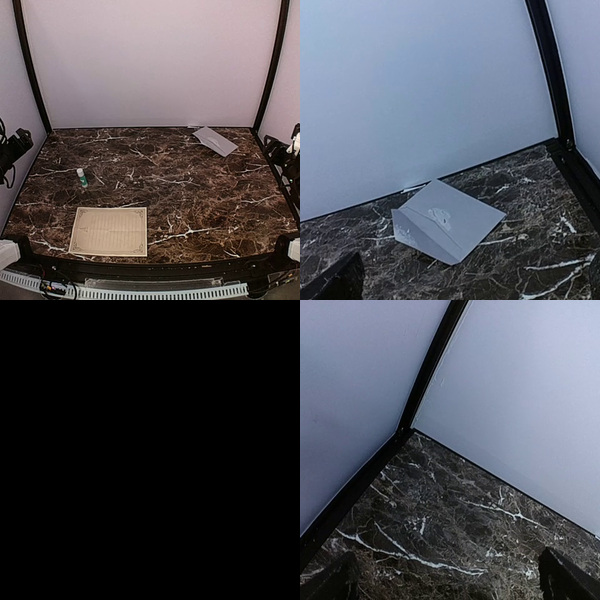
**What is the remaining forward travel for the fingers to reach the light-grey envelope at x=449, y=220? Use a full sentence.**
Depth-wise, along the approach, the light-grey envelope at x=449, y=220 lies in front of the fingers by 283 mm.

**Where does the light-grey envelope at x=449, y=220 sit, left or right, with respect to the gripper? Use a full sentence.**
With the gripper as reference, the light-grey envelope at x=449, y=220 sits to the left.

